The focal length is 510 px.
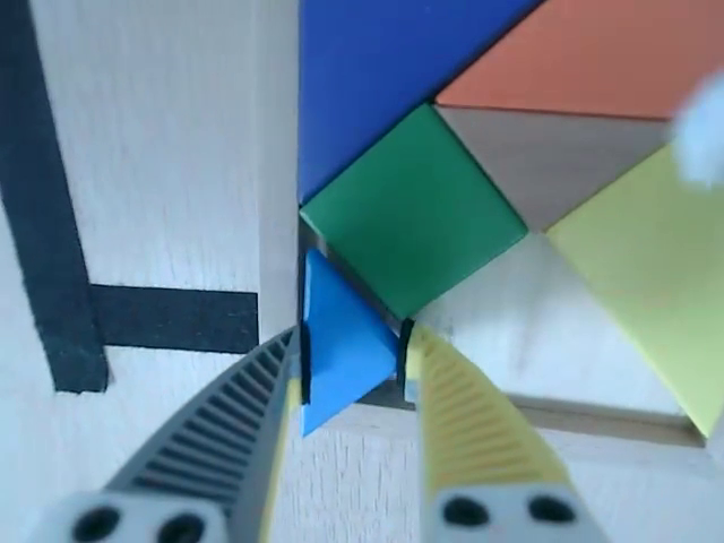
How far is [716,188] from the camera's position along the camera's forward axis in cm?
10.3

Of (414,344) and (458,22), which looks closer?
(458,22)

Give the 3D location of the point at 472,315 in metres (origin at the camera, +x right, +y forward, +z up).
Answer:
(0.030, 0.126, -0.012)

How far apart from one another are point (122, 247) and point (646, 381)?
0.135 metres

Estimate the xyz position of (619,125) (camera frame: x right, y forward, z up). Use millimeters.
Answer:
(52, 100, 27)

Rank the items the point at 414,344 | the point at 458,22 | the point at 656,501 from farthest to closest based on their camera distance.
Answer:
the point at 656,501, the point at 414,344, the point at 458,22

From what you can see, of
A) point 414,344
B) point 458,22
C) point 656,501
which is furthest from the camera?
point 656,501

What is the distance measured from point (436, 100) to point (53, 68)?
0.275ft

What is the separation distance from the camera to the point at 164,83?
113 millimetres

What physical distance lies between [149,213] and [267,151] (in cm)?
3.6

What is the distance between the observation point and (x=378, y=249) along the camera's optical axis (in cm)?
11.5

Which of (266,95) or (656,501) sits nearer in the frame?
(266,95)

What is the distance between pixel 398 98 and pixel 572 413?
0.092 metres

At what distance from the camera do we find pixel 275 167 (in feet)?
0.369

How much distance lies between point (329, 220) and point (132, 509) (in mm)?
66

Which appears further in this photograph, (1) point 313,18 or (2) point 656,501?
(2) point 656,501

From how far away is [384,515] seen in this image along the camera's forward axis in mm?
157

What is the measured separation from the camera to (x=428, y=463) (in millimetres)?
85

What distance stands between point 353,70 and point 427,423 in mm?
69

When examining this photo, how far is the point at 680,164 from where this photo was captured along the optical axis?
10.2cm

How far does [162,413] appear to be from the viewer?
5.90 inches

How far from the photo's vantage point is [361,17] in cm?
9.8

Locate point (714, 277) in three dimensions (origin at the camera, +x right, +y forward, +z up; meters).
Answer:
(0.079, 0.111, -0.003)
